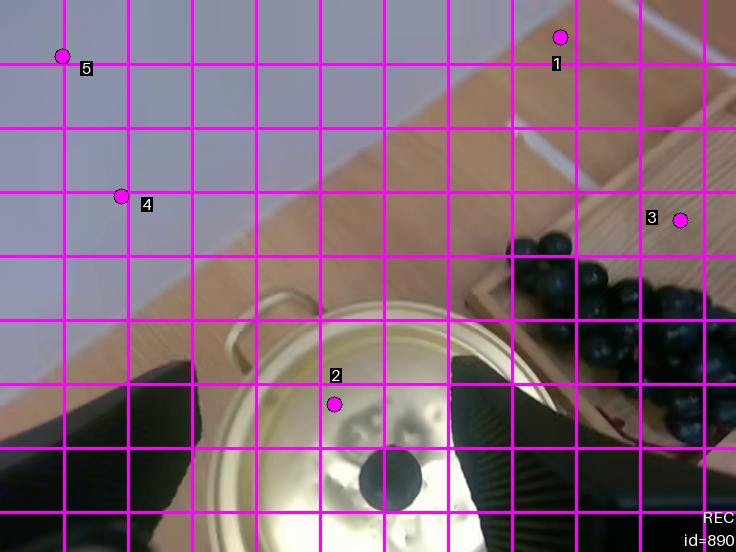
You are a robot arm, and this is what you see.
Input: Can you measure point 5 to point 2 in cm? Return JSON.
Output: {"estimate_cm": 18.9}
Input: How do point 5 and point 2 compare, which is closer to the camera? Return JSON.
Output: {"estimate": "point 5"}
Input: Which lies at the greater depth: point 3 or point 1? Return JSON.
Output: {"estimate": "point 1"}
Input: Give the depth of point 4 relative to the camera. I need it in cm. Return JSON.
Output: {"estimate_cm": 24.5}
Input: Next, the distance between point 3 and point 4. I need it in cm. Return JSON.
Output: {"estimate_cm": 35.9}
